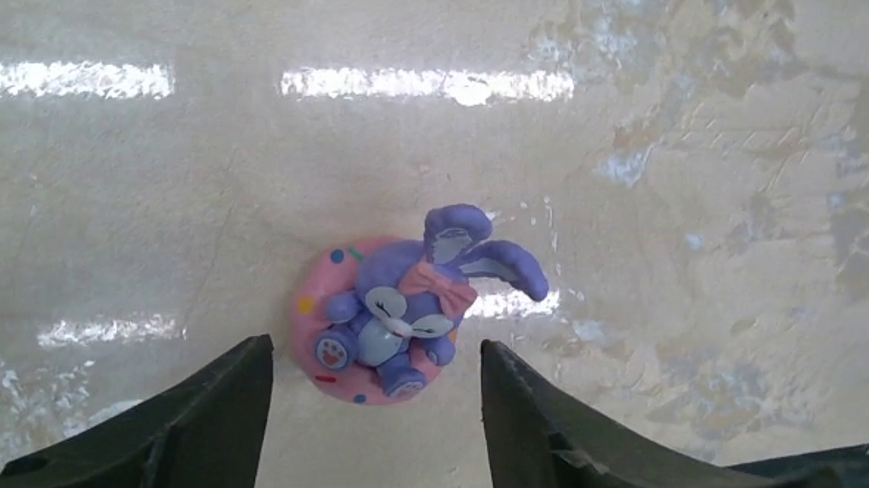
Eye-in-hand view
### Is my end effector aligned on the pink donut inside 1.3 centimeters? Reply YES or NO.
NO

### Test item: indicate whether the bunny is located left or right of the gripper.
Right!

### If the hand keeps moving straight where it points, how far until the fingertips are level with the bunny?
About 2.4 centimeters along the axis.

